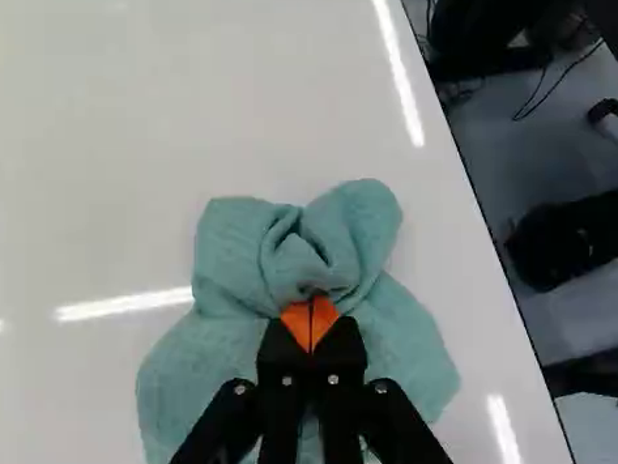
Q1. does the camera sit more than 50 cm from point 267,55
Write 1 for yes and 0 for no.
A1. 0

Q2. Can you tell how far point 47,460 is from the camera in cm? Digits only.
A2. 18.1

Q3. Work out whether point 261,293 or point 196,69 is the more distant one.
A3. point 196,69

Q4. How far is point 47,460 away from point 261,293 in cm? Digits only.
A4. 17.7

